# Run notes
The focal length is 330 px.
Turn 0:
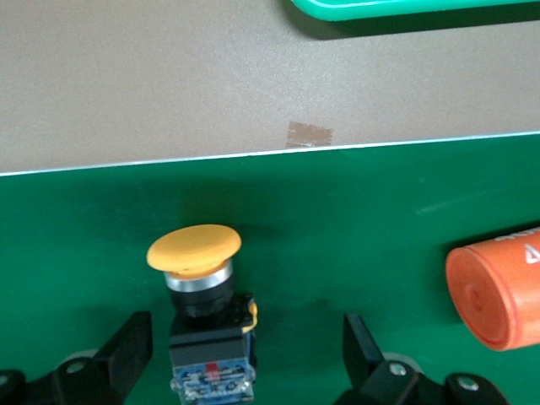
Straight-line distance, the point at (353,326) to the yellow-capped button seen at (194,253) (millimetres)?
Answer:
73 mm
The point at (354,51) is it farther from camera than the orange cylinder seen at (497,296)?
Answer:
yes
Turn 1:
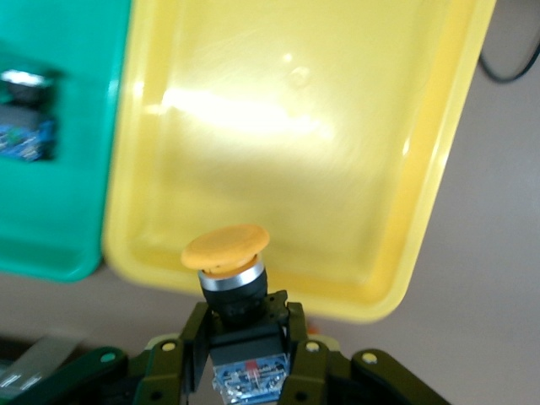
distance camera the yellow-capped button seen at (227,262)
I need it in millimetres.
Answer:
137 mm
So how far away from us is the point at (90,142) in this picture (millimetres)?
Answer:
282 mm
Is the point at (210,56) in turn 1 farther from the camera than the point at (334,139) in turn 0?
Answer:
yes
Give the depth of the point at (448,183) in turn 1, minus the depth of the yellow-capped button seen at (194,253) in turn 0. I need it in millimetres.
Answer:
163 mm
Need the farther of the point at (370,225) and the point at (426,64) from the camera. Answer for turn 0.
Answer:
the point at (426,64)
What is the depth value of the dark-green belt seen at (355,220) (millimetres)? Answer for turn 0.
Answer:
155 mm
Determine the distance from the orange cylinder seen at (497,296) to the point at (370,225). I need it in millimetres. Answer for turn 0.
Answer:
59 mm
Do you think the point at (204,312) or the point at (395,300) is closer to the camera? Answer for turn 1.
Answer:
the point at (204,312)
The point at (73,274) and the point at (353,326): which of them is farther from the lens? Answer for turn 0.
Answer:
the point at (73,274)
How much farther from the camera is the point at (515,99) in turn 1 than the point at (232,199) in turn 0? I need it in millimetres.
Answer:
141 mm
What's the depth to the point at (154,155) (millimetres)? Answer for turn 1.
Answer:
283 mm
